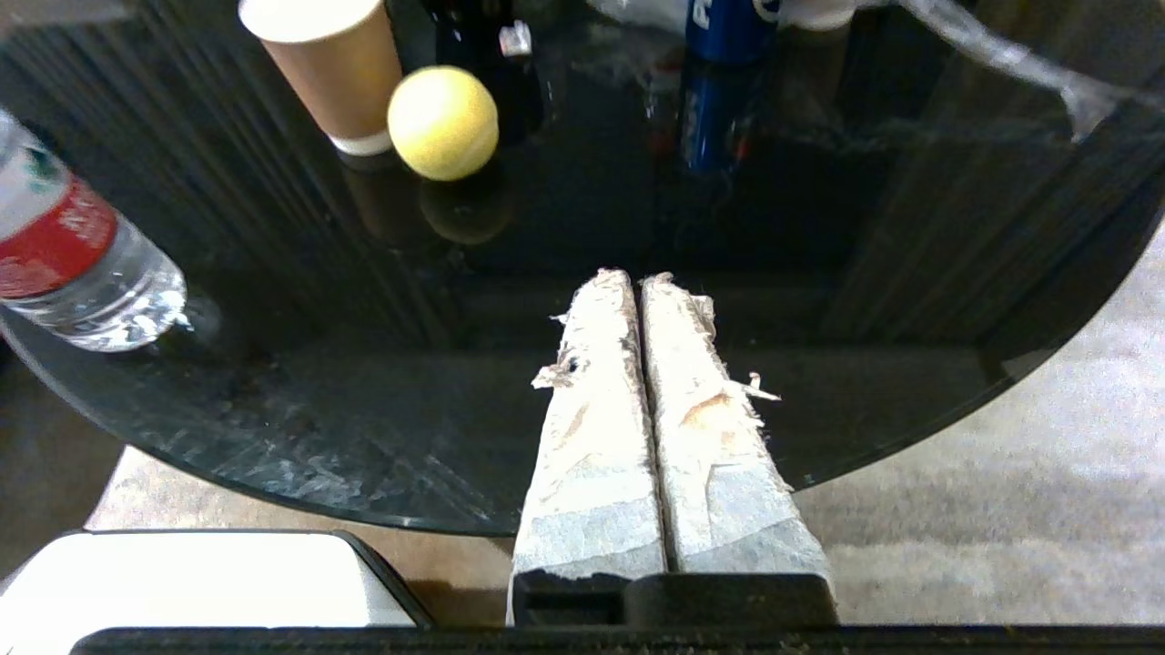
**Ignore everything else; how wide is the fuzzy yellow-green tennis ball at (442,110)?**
about 65 millimeters

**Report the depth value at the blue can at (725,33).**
about 403 millimeters

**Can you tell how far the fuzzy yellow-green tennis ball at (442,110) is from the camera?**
about 338 millimeters

